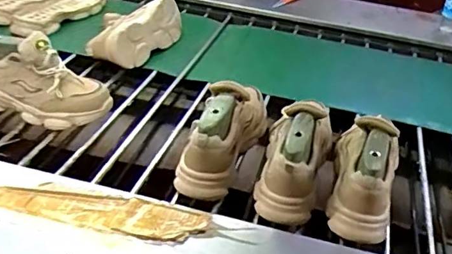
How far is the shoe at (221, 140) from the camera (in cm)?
84.8
